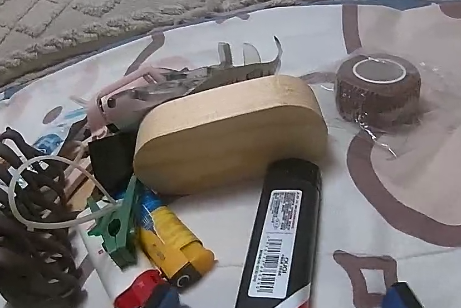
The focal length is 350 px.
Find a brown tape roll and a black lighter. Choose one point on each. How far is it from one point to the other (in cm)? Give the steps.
Brown tape roll: at (376, 87), depth ~ 15.9 cm
Black lighter: at (274, 289), depth ~ 11.2 cm
Difference across the image ~ 9.8 cm
Depth difference = 15.9 - 11.2 = 4.7 cm
Total distance = sqrt(difference across the image**2 + depth difference**2) = sqrt(9.8**2 + 4.7**2) = 10.9 cm
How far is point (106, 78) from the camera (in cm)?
26.4
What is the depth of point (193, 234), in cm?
13.8
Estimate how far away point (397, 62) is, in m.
0.172
